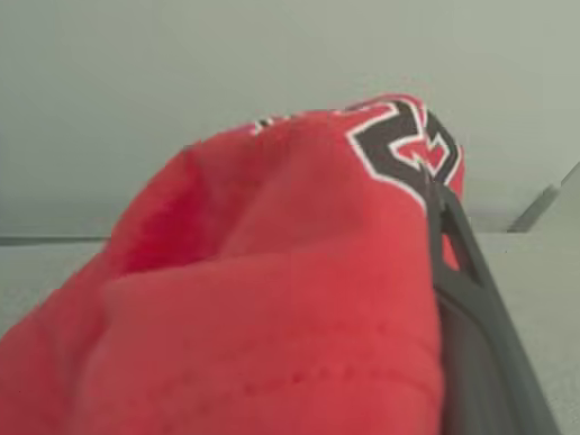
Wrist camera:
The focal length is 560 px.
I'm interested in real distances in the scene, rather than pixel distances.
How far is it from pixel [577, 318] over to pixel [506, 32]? 15 inches
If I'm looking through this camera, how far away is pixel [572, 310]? 20 inches
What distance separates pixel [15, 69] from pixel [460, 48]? 19 inches
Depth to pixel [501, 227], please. 43 inches
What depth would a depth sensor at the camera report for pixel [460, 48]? 26 inches
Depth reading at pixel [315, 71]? 25 inches
